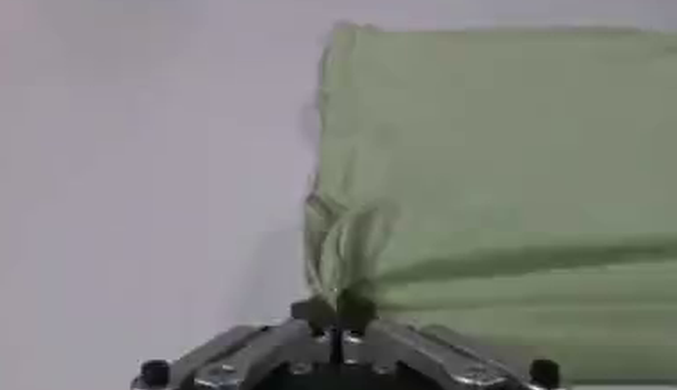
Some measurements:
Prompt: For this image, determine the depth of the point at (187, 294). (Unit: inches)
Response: Roughly 9.3 in

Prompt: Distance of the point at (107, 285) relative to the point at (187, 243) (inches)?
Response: Roughly 1.5 in

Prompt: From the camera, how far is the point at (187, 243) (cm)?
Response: Roughly 26.2 cm

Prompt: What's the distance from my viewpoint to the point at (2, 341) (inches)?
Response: Roughly 8.5 in

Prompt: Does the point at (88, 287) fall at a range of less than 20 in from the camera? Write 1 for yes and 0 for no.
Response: 1

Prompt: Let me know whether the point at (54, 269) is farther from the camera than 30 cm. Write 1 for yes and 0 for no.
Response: 0

